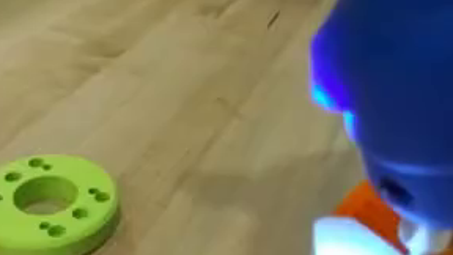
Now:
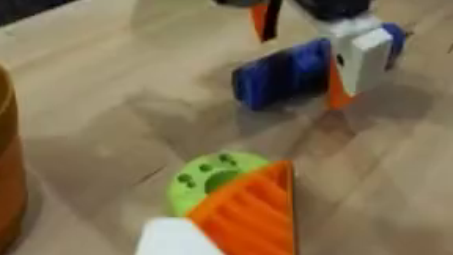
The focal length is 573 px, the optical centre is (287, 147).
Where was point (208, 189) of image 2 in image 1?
[20, 201]
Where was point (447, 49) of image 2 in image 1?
[266, 26]
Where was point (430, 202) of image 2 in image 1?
[264, 182]
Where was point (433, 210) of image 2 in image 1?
[268, 190]
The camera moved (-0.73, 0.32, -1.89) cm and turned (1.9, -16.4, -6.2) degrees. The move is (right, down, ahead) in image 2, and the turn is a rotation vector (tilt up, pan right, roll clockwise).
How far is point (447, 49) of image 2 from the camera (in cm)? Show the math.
In image 1: (266, 26)
Lens distortion: small
Without the rotation = (266, 26) rotated by (-1.9, 16.4, 6.2) degrees = (445, 49)
Disparity in x = 445 - 447 = -2 px, too small to triangulate
Estimated depth ≈ 65.3 cm
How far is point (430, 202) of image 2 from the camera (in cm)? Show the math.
In image 1: (264, 182)
Lens distortion: small
Without the rotation = (264, 182) rotated by (-1.9, 16.4, 6.2) degrees = (426, 209)
Disparity in y = 209 - 202 = 7 px, too small to triangulate
Estimated depth ≈ 43.3 cm
